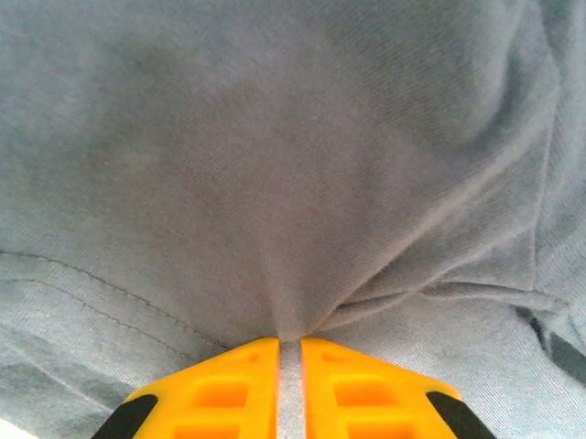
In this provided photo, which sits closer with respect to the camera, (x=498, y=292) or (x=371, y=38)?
(x=371, y=38)

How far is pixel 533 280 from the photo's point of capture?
8.4 centimetres

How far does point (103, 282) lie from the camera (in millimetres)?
85

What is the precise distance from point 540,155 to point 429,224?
27 millimetres

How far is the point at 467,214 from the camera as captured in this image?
80mm

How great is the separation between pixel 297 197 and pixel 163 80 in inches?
1.39

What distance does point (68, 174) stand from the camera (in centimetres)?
7.5

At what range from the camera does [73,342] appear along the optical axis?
8.6 cm

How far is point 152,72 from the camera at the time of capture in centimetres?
6.8

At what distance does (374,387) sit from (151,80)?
7.4 cm

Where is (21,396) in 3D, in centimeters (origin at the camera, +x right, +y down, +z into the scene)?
(-7.3, 4.8, 9.7)

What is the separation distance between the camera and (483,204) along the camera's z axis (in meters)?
0.079

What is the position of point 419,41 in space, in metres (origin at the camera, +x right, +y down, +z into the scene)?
(0.024, -0.033, 0.065)

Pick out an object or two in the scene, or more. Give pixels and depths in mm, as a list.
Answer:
- cloth [275, 165]: 75 mm

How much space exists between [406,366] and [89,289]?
8.1 cm

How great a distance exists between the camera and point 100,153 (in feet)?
0.243
